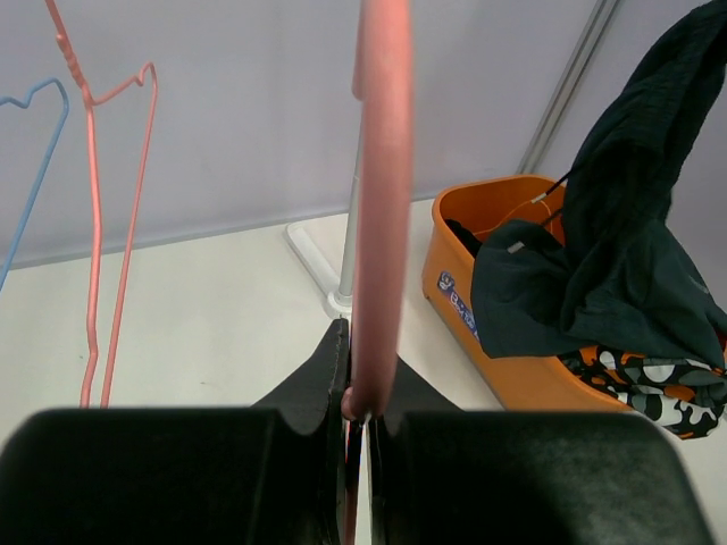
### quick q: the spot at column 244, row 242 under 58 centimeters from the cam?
no

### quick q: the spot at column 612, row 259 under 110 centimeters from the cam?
yes

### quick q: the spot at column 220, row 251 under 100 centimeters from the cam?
yes

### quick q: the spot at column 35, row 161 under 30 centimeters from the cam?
no

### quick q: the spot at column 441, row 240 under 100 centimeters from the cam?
yes

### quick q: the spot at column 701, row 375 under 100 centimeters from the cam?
yes

